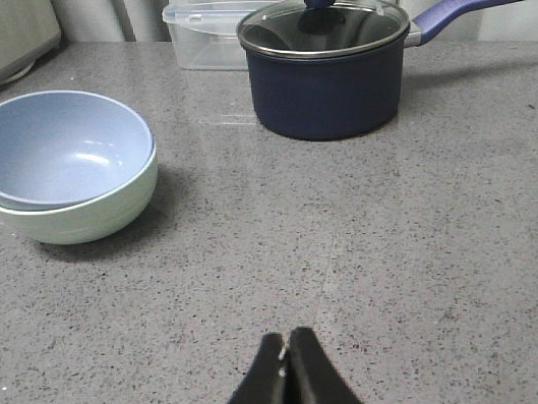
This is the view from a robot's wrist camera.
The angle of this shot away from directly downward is 54 degrees.
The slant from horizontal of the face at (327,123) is 88 degrees.
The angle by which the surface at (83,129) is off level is 67 degrees.
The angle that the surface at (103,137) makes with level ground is 61 degrees.
